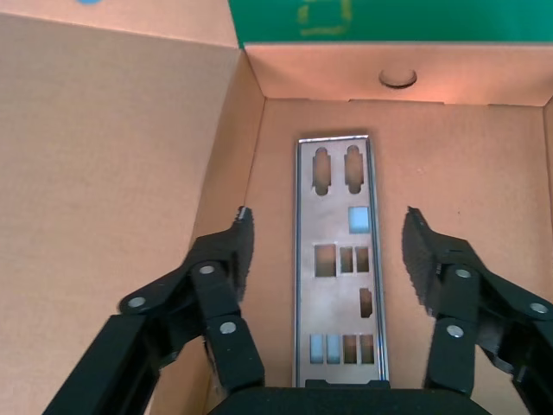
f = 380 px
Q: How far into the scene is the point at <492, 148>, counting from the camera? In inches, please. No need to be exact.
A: 10 inches.
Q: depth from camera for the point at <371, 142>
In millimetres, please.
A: 273 millimetres.
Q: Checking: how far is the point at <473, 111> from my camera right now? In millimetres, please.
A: 267 millimetres.
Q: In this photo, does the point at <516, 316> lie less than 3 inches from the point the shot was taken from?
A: No.
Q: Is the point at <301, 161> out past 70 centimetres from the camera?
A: No.
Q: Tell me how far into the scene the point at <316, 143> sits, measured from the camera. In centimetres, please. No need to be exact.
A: 28 centimetres.
